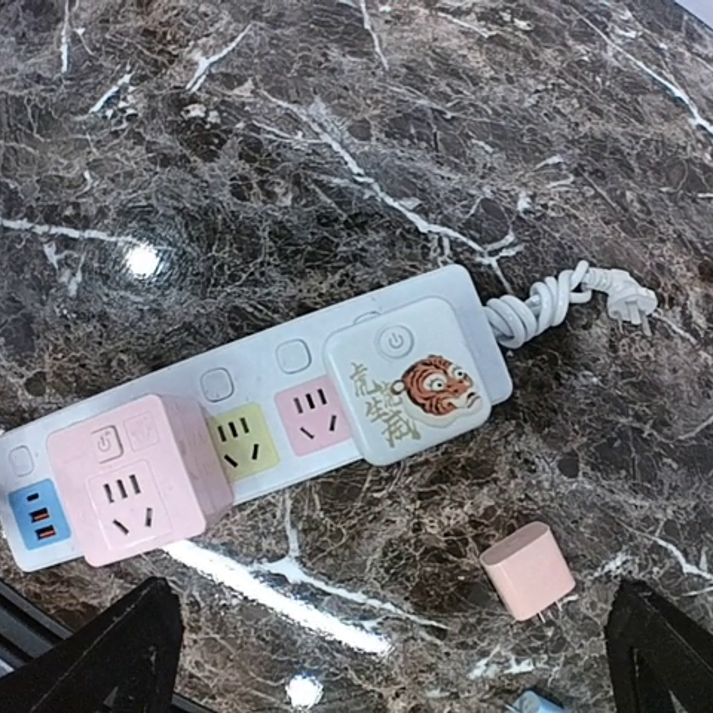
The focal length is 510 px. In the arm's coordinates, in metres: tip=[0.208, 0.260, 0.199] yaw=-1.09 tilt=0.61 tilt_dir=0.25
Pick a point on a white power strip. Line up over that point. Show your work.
White power strip: pixel (251, 379)
Where the gripper would land: (345, 499)
Offset right in the picture ≈ -0.048 m
Offset up in the picture ≈ 0.063 m
Picture right, in the arm's axes = (cos(yaw), sin(yaw)) = (cos(-1.09), sin(-1.09)) = (0.462, -0.887)
Picture up, in the arm's axes = (-sin(yaw), cos(yaw)) = (0.887, 0.462)
Move = offset right × picture right + offset up × picture up = -0.048 × (0.462, -0.887) + 0.063 × (0.887, 0.462) = (0.034, 0.072) m
Target = tip + move = (0.208, 0.260) + (0.034, 0.072) = (0.242, 0.332) m
Length of the move = √(0.034² + 0.072²) = 0.080 m
Lined up before moving (within 0.02 m)? 0.080 ≥ 0.02, so no
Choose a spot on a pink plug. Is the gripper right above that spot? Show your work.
Pink plug: pixel (143, 483)
Where the gripper would land: (345, 499)
Offset right in the picture ≈ -0.085 m
Offset up in the picture ≈ 0.016 m
Picture right, in the arm's axes = (cos(yaw), sin(yaw)) = (cos(-1.09), sin(-1.09)) = (0.462, -0.887)
Picture up, in the arm's axes = (-sin(yaw), cos(yaw)) = (0.887, 0.462)
Move = offset right × picture right + offset up × picture up = -0.085 × (0.462, -0.887) + 0.016 × (0.887, 0.462) = (-0.025, 0.083) m
Target = tip + move = (0.208, 0.260) + (-0.025, 0.083) = (0.183, 0.343) m
Length of the move = √((-0.025)² + 0.083²) = 0.087 m
Lined up (within 0.02 m)? 0.087 ≥ 0.02, so no
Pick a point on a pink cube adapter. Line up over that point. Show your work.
Pink cube adapter: pixel (525, 565)
Where the gripper would land: (345, 499)
Offset right in the picture ≈ 0.096 m
Offset up in the picture ≈ -0.038 m
Picture right, in the arm's axes = (cos(yaw), sin(yaw)) = (cos(-1.09), sin(-1.09)) = (0.462, -0.887)
Picture up, in the arm's axes = (-sin(yaw), cos(yaw)) = (0.887, 0.462)
Move = offset right × picture right + offset up × picture up = 0.096 × (0.462, -0.887) + (-0.038) × (0.887, 0.462) = (0.011, -0.103) m
Target = tip + move = (0.208, 0.260) + (0.011, -0.103) = (0.219, 0.157) m
Length of the move = √(0.011² + (-0.103)²) = 0.104 m
Lined up before moving (within 0.02 m)? 0.104 ≥ 0.02, so no
